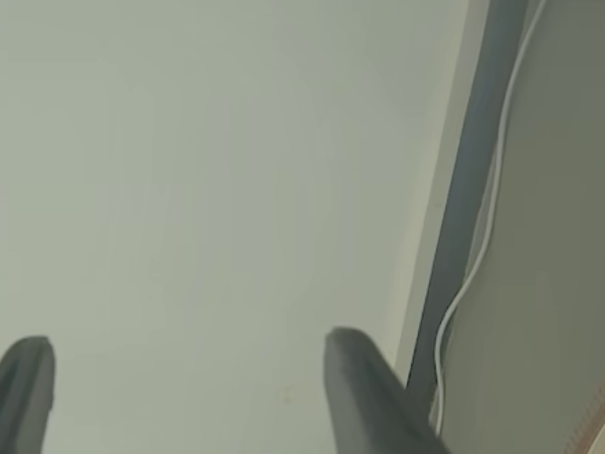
### Figure out whether the surface at <239, 212> or the surface at <13, 55> is nearer the camera.
(A) the surface at <13, 55>
(B) the surface at <239, 212>
(A) the surface at <13, 55>

### At what distance from the camera does the surface at <578, 230> appear?
(A) 0.38 m
(B) 0.66 m
(B) 0.66 m

### How far is the surface at <51, 46> to the surface at <13, 55>?
(A) 0.02 m
(B) 0.07 m
(C) 0.03 m
(D) 0.01 m
(C) 0.03 m

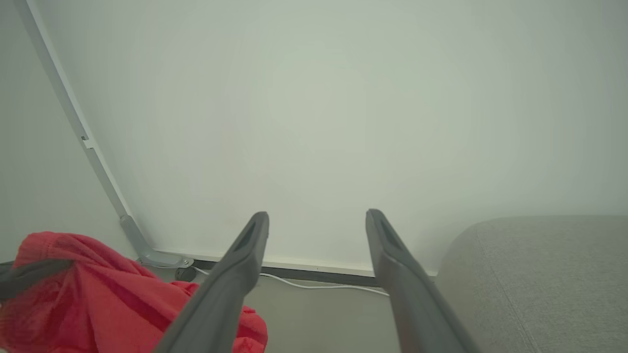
### Figure out whether the surface at <273, 337> or the surface at <352, 34> is nearer the camera.
(A) the surface at <273, 337>
(B) the surface at <352, 34>
(B) the surface at <352, 34>

### At what distance from the camera does the surface at <416, 223> appear?
(A) 0.29 m
(B) 2.28 m
(C) 1.15 m
(D) 0.58 m
(D) 0.58 m

### How far is the surface at <193, 163> to the surface at <416, 223>?
(A) 0.60 m
(B) 0.10 m
(C) 0.18 m
(D) 0.33 m
(A) 0.60 m

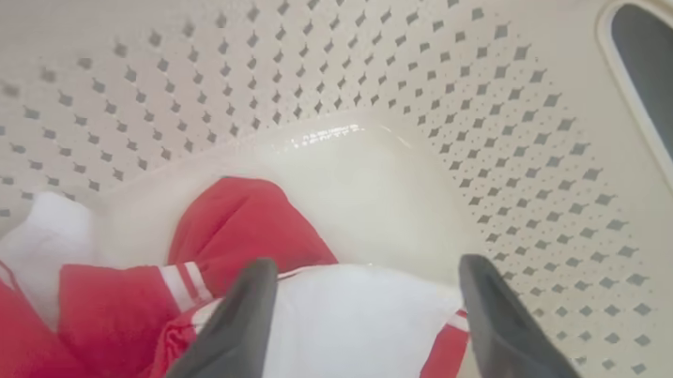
### Figure out whether the surface at <179, 253> or the surface at <128, 1> is nearer the camera.
(A) the surface at <179, 253>
(B) the surface at <128, 1>
(B) the surface at <128, 1>

### At what distance from the camera does the surface at <490, 319> appear?
(A) 0.08 m
(B) 0.17 m
(C) 0.02 m
(D) 0.04 m
(A) 0.08 m

### How far is the surface at <555, 274> to the surface at <128, 1>?
(A) 0.20 m
(B) 0.13 m
(C) 0.32 m
(D) 0.08 m
(A) 0.20 m

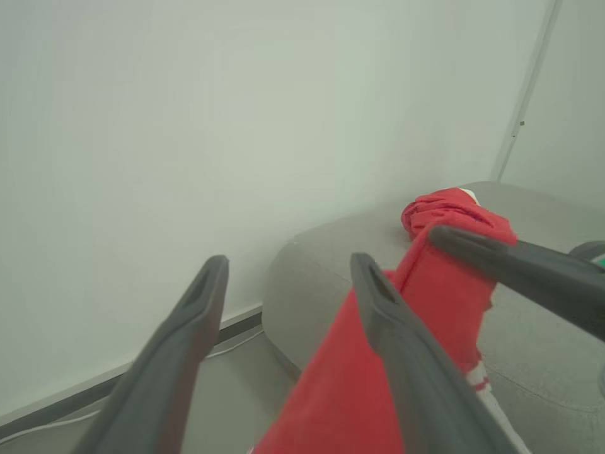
### Figure out whether the surface at <551, 86> or the surface at <574, 370> is nearer the camera.
(A) the surface at <574, 370>
(B) the surface at <551, 86>
(A) the surface at <574, 370>

### At what distance from the camera does the surface at <40, 26> appear?
(A) 0.52 m
(B) 0.34 m
(B) 0.34 m

### How far is the surface at <590, 379> to the surface at <551, 86>?
(A) 0.67 m
(B) 3.00 m
(C) 1.41 m
(D) 0.32 m
(C) 1.41 m

